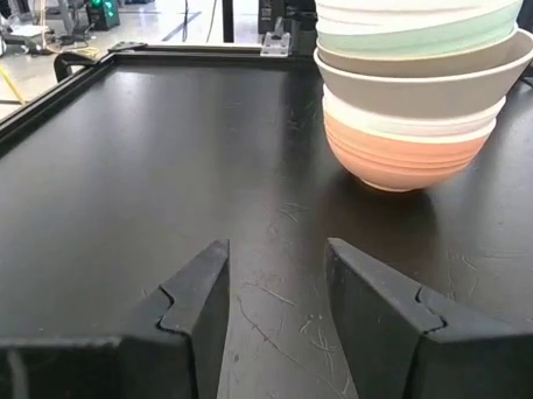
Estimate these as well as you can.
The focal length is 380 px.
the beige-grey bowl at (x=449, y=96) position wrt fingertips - Right 11.8 centimetres, up 3.2 centimetres and forward 14.6 centimetres.
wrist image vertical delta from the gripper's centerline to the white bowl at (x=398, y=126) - Up 0.8 centimetres.
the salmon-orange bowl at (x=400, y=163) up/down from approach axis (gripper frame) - Down 2.2 centimetres.
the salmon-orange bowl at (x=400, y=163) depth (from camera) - 28.6 centimetres.
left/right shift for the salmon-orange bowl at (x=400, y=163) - Right 10.8 centimetres.
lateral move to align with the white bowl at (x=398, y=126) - Right 9.9 centimetres.
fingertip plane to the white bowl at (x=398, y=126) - 17.1 centimetres.
